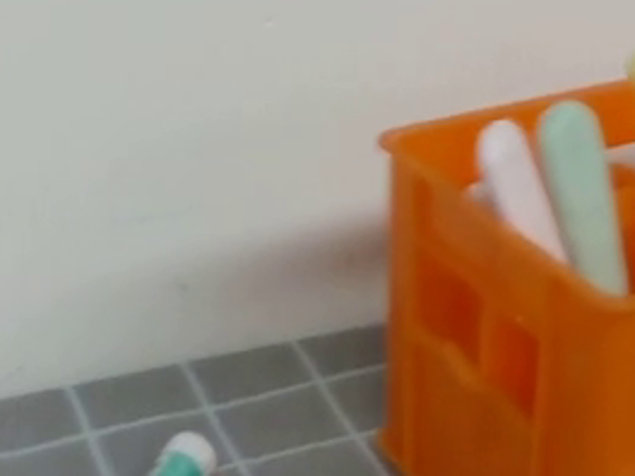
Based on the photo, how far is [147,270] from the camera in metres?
0.64

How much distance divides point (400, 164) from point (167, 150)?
0.14 m

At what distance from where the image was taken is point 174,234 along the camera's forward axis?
633 mm

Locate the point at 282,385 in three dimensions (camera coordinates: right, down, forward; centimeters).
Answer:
(-1.6, 6.5, 63.9)

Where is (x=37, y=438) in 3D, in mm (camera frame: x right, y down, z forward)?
(-117, 84, 607)

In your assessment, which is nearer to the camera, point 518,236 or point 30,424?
point 518,236

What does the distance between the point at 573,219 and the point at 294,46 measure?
181mm

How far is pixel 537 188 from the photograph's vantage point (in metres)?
0.47

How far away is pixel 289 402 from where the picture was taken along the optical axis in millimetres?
627

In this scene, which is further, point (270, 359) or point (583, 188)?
point (270, 359)

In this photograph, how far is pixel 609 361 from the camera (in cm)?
42.2

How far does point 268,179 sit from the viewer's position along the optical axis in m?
0.64

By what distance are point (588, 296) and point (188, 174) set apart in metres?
0.25

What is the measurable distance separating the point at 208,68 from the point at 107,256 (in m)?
0.09

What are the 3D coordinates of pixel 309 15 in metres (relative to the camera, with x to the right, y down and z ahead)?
(-0.003, -0.091, 0.609)

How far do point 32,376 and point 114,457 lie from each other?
7.1cm

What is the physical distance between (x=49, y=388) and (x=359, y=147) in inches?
6.84

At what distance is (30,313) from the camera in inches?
24.66

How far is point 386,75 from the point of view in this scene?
632mm

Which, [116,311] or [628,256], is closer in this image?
[628,256]

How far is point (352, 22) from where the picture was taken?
2.022ft
